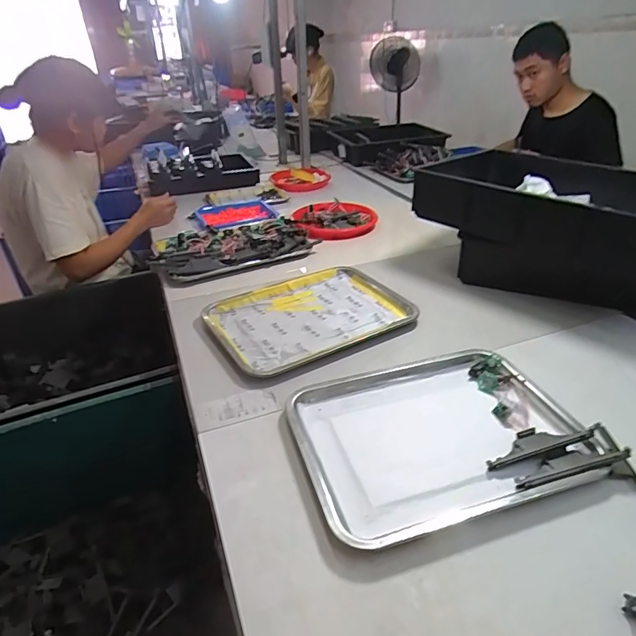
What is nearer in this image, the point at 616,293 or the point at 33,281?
the point at 616,293

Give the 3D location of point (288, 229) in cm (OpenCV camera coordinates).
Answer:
(-7.5, -22.5, 115.0)

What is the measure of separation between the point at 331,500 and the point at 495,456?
0.210 meters

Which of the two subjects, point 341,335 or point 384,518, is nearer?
point 384,518

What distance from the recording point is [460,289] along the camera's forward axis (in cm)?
94.9

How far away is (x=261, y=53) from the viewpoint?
6.005 ft

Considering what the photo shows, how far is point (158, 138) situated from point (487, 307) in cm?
161.9

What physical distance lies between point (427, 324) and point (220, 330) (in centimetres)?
37.6

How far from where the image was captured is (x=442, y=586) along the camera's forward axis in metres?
0.434

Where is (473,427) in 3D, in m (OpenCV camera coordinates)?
(0.208, 0.146, 0.605)

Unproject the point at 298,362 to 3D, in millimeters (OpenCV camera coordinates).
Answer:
(-32, 70, 721)

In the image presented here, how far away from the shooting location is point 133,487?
811mm

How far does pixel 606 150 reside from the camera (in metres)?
1.602

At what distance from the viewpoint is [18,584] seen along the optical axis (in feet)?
2.372

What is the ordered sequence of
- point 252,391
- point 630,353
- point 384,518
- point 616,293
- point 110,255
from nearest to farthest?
point 384,518, point 252,391, point 630,353, point 616,293, point 110,255

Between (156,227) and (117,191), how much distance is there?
84.4 centimetres

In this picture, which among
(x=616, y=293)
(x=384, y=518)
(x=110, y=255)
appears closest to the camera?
(x=384, y=518)

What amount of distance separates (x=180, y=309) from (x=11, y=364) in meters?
0.566

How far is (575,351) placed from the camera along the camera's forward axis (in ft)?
2.518

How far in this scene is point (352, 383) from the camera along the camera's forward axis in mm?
678

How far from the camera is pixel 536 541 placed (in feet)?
1.554

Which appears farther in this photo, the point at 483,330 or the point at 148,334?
the point at 148,334

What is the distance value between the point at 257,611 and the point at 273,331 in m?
0.468
